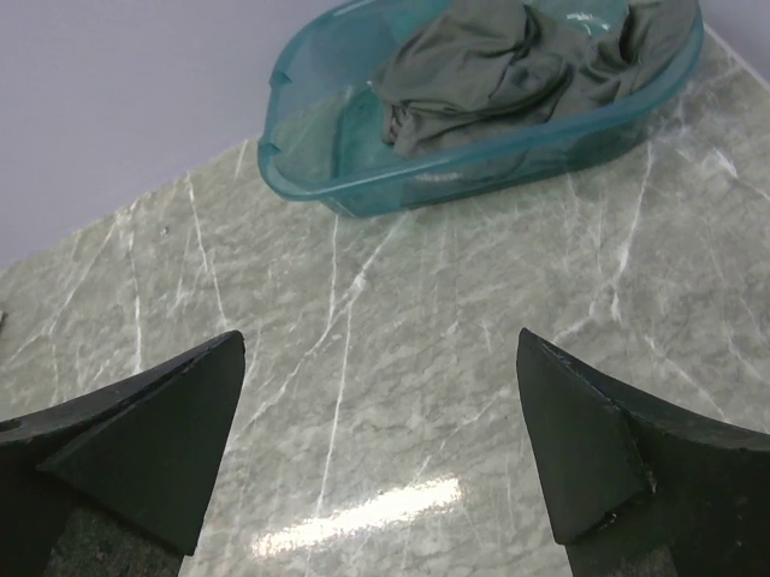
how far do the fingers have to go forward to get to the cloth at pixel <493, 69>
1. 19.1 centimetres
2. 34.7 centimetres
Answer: 2
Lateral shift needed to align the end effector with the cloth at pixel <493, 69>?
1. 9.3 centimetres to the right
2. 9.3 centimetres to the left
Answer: 1
